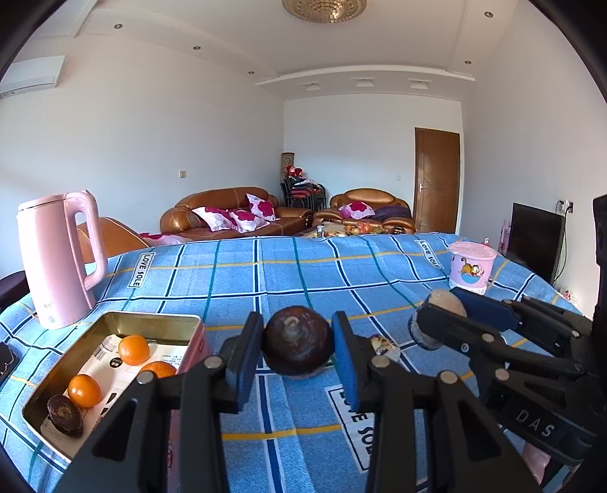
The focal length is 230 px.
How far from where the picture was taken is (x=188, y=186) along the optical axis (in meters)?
2.544

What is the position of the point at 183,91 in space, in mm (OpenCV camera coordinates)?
(-1404, -2088, 2057)

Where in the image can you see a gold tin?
[87, 341]

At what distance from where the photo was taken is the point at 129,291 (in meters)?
0.338

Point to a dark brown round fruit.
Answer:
(297,347)

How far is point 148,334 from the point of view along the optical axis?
0.236 meters

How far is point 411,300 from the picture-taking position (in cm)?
33.6

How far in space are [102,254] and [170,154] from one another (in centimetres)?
252.5

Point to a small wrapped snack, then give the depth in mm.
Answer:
[382, 347], 205 mm

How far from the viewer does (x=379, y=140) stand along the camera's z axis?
3.616 meters

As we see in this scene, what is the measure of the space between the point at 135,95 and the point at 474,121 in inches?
184.35

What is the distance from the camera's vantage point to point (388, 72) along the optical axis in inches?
97.35

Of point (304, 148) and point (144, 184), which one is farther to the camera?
point (304, 148)

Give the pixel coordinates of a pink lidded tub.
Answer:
(470, 267)

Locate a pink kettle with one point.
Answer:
[57, 261]

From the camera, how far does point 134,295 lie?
333mm

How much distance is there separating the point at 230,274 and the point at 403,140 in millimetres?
4259

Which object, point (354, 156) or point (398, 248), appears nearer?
point (398, 248)

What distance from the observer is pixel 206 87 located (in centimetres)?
235.2

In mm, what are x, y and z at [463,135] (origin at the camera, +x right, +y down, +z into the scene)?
(3007, -2247, 2934)

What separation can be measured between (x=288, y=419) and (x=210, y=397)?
133 mm

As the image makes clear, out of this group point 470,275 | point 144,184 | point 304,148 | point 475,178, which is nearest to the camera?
point 470,275
